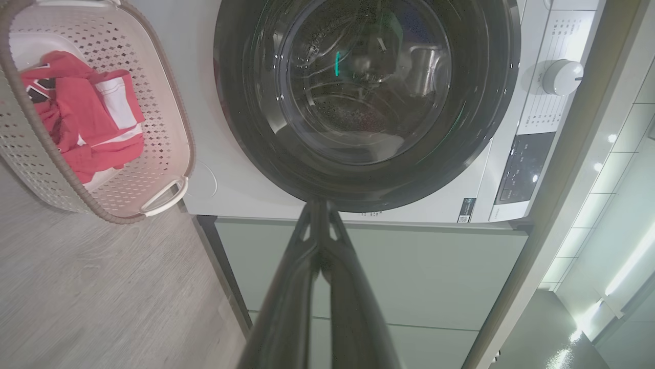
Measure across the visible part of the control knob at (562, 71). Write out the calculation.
Actual size ≈ 5.6 cm
Endpoints: (558, 94), (565, 59)
Apparent size = √((565 − 558)² + (94 − 59)²) = 36 px
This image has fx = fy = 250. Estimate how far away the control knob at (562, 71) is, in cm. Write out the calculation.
Depth = focal length × actual size ÷ apparent size = 250 × 5.6 ÷ 36 = 38.9 cm
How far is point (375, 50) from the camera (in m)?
0.455
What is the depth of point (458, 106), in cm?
43.1
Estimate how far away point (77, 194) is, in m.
0.314
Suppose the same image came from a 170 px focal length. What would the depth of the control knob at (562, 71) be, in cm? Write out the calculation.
Depth = focal length × actual size ÷ apparent size = 170 × 5.6 ÷ 36 = 26.4 cm
